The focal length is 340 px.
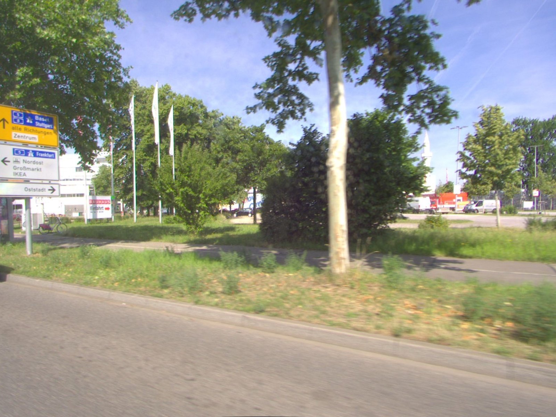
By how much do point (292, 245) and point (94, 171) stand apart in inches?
379

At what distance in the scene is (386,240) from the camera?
12.6 metres

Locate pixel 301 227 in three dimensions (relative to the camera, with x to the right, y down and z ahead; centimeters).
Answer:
(98, 76, 1438)

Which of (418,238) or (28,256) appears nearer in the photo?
(28,256)

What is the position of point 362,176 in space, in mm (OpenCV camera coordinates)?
(2925, -1069, 12090)

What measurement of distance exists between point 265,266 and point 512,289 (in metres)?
4.72

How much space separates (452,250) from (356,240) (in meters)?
3.29

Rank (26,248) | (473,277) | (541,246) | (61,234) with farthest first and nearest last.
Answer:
(61,234) → (26,248) → (541,246) → (473,277)

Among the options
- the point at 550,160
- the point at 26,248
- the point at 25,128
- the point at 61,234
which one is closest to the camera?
the point at 25,128

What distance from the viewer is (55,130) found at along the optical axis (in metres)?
12.1

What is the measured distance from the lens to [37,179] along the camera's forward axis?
11634 mm

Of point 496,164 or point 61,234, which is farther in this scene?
point 61,234

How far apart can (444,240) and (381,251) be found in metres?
2.02

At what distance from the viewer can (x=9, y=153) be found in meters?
11.0

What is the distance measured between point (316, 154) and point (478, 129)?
10.4m

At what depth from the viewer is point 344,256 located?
6.01 meters

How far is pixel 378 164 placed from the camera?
12397 millimetres

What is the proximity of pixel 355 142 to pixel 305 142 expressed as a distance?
1899 millimetres

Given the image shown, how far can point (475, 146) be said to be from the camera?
57.6ft

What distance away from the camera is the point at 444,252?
11026 millimetres

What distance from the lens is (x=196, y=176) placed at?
17.8m

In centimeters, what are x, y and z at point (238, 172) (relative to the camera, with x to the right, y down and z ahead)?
(-275, -235, 2344)

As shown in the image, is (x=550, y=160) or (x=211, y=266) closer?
(x=211, y=266)
